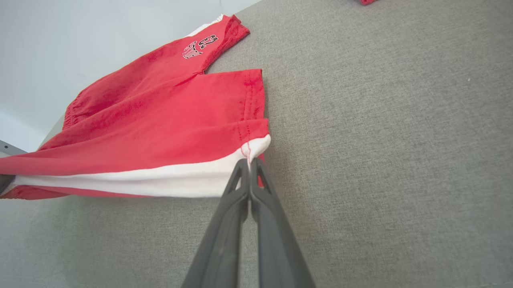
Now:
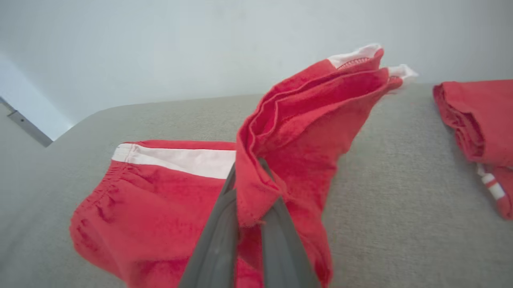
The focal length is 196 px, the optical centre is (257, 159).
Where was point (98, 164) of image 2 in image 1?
hidden
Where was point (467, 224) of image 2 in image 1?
[342, 18]
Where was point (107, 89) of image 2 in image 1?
[65, 80]
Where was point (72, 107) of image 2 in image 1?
[37, 113]
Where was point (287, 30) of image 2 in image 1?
out of view
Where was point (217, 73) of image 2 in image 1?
[164, 26]
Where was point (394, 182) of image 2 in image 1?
[299, 19]
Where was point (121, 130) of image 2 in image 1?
hidden
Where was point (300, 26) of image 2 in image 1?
out of view
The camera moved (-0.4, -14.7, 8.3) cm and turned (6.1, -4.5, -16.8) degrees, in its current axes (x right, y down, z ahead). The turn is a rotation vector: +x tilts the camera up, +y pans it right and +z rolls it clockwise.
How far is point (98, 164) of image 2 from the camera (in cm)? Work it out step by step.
In image 1: hidden, so can't triangulate
Estimated depth: about 35.2 cm
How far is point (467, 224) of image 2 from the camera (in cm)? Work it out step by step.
In image 1: (342, 18)
Lens distortion: too large to triangulate
Estimated depth: about 13.6 cm
